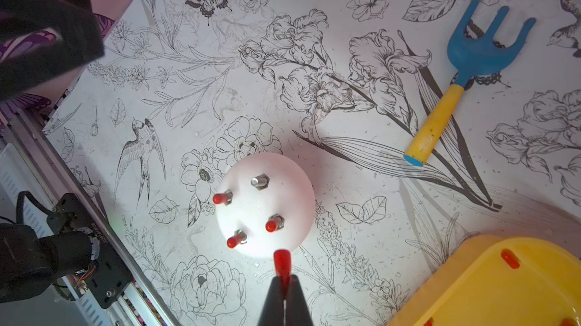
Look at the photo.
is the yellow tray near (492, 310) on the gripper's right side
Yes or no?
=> yes
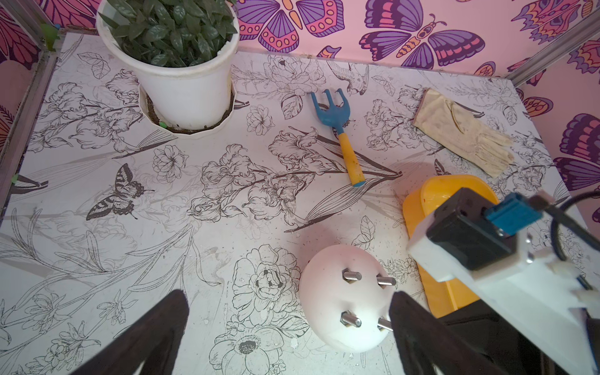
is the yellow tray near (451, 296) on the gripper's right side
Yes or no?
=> yes
